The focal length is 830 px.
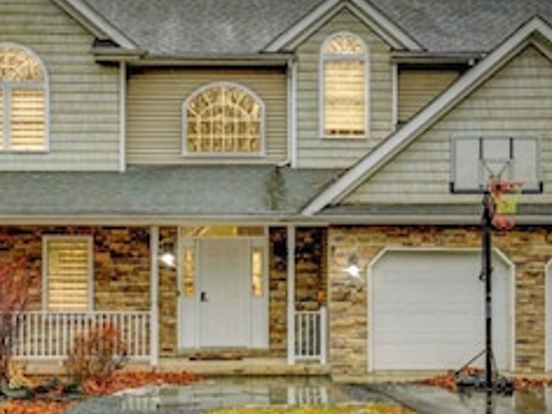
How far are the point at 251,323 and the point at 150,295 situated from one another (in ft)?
6.69

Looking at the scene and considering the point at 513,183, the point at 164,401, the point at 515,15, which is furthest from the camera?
the point at 515,15

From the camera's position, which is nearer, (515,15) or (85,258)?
(85,258)

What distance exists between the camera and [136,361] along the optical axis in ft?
48.9

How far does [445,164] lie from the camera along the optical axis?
49.2 feet

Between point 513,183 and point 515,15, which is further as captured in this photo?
point 515,15

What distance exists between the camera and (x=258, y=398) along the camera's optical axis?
38.7ft

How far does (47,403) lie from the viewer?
11.9 meters

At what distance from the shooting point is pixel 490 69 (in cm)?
1515

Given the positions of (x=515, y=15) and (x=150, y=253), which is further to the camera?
(x=515, y=15)

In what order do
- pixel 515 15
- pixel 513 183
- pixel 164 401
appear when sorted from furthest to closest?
pixel 515 15, pixel 513 183, pixel 164 401

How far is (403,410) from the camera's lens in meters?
10.8

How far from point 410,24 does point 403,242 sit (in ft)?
20.1

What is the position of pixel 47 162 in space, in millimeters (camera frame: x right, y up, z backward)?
(-4609, 876, -16519)

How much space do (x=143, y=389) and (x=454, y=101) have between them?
292 inches

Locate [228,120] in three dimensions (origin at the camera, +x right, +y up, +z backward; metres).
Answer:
(-1.04, 1.79, -17.59)

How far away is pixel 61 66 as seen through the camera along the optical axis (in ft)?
54.5

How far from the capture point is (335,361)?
1449 cm

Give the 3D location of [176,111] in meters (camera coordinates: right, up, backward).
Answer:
(-2.11, 1.97, -17.40)

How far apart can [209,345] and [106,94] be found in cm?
545

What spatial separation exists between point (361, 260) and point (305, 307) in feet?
6.62

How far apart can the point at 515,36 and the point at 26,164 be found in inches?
376

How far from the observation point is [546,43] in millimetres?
15287
